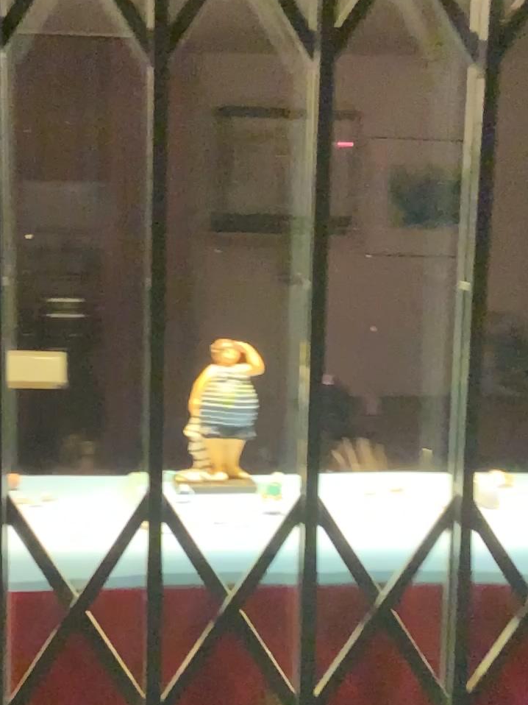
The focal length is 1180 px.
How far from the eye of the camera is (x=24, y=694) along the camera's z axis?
1.17 meters

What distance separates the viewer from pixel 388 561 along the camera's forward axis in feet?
3.84

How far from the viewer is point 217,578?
1.16 m

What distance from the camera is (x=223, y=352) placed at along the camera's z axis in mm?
1501

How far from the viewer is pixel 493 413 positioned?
14.3ft

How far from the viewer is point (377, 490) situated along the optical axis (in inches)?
52.4

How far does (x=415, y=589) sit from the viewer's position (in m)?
1.25

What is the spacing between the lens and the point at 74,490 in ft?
4.27
